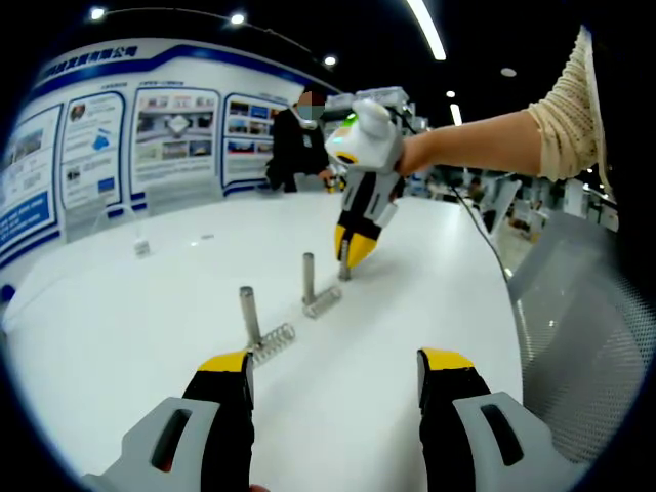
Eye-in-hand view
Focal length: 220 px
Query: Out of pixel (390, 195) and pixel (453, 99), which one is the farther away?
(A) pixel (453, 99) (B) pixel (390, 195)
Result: (A) pixel (453, 99)
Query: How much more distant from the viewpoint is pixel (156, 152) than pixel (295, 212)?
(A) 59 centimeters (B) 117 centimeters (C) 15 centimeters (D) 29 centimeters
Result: (A) 59 centimeters
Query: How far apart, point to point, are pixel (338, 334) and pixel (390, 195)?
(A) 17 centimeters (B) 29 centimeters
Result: (A) 17 centimeters
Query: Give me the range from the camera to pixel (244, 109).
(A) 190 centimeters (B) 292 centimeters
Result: (A) 190 centimeters
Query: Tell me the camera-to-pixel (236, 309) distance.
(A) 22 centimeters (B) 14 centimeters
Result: (A) 22 centimeters
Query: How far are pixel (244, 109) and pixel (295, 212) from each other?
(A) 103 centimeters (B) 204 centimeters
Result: (B) 204 centimeters
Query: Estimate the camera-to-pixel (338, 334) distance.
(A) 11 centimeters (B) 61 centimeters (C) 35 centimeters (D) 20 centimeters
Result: (D) 20 centimeters
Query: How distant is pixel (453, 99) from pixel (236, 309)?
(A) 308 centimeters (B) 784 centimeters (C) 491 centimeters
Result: (C) 491 centimeters
